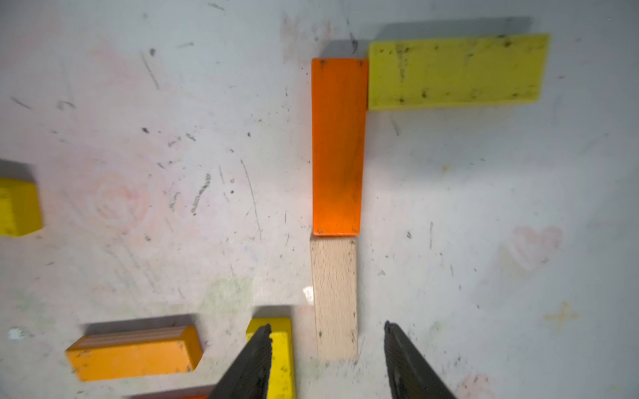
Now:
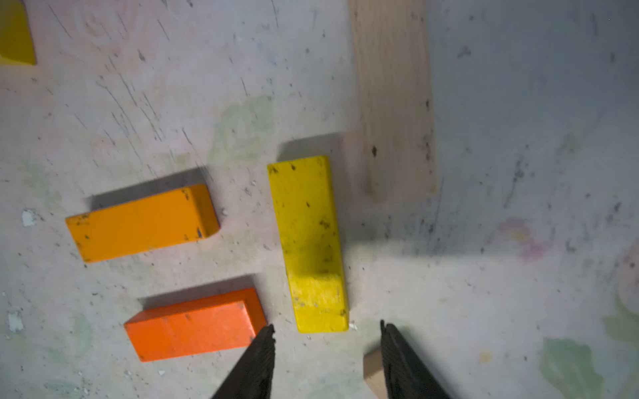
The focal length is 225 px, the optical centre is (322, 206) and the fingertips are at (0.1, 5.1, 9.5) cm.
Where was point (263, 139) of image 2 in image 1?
[243, 302]
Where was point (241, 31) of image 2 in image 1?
[233, 237]
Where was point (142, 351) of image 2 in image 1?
out of view
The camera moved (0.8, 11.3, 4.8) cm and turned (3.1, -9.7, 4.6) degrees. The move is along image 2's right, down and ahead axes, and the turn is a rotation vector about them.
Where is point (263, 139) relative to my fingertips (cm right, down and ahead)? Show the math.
Match in image 1: (243, 302)
Lens distortion: small
Corrected for the turn = (243, 302) rotated by (-3.1, 9.7, -4.6) degrees = (290, 317)
Shift in y = 317 - 139 = 178 px
Pixels from centre = 317 - 206 = 111 px
Depth = (focal length * move down - pixels from centre * move ahead) / shift = (225 * 11.3 - 111 * 4.8) / 178 = (2542.5 - 532.8) / 178 = 2009.7 / 178 = 11.3 cm
Right of the camera ≈ -3.0 cm
Down from the camera ≈ -3.2 cm
From the fingertips = (right, down, depth) - fingertips = (-3.0, -3.2, 11.3) - (0.1, 5.1, 9.5) = (-3.1, -8.3, 1.8) cm
Would closing now pinch that exact spot? no
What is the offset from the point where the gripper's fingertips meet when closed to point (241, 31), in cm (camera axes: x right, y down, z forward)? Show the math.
Match in image 1: (233, 237)
Lens distortion: small
Corrected for the turn = (233, 237) rotated by (-3.1, 9.7, -4.6) degrees = (277, 253)
Shift in y = 253 - 31 = 222 px
Pixels from centre = 253 - 206 = 47 px
Depth = (focal length * move down - pixels from centre * move ahead) / shift = (225 * 11.3 - 47 * 4.8) / 222 = (2542.5 - 225.6) / 222 = 2316.9 / 222 = 10.4 cm
Right of the camera ≈ -3.8 cm
Down from the camera ≈ -7.6 cm
From the fingertips = (right, down, depth) - fingertips = (-3.8, -7.6, 10.4) - (0.1, 5.1, 9.5) = (-3.9, -12.7, 0.9) cm
Would closing now pinch that exact spot? no
